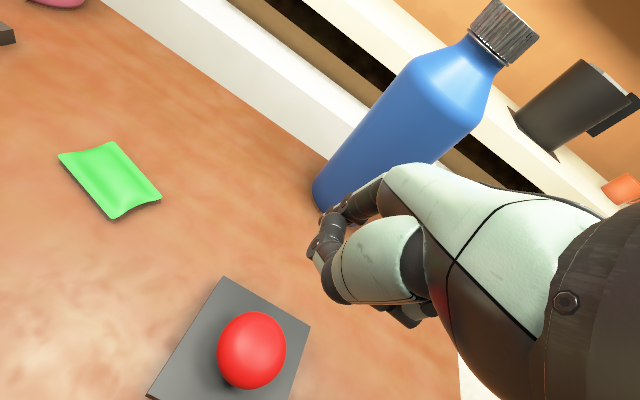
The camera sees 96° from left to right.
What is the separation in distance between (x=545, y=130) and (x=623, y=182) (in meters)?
0.394

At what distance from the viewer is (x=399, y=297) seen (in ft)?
0.301

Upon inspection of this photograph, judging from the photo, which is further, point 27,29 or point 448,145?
point 27,29

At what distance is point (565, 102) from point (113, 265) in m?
1.152

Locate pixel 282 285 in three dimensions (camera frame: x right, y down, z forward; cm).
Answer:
(-4.5, 10.3, 35.0)

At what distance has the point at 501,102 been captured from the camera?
1039 mm

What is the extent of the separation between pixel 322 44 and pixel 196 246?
2.678 feet

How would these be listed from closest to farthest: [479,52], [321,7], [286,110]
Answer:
1. [479,52]
2. [321,7]
3. [286,110]

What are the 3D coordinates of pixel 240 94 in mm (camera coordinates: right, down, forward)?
(-245, -325, 895)

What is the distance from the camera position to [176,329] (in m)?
0.269

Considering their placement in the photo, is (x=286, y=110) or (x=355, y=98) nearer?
(x=286, y=110)

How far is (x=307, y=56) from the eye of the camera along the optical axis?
0.943 meters

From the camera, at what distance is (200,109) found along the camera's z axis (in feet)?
1.470

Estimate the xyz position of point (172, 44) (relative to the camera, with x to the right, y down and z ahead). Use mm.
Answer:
(-434, -458, 854)

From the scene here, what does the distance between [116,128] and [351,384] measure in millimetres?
410

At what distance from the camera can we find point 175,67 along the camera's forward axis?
0.473 m

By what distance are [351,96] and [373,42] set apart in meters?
0.230

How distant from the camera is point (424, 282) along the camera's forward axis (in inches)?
3.25

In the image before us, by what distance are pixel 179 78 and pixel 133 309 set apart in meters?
0.360

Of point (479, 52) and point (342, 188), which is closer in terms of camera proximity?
point (479, 52)

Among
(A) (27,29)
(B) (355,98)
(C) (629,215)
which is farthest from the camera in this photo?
(B) (355,98)

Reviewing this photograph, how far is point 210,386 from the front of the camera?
0.242 metres

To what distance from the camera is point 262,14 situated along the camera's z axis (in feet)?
2.958
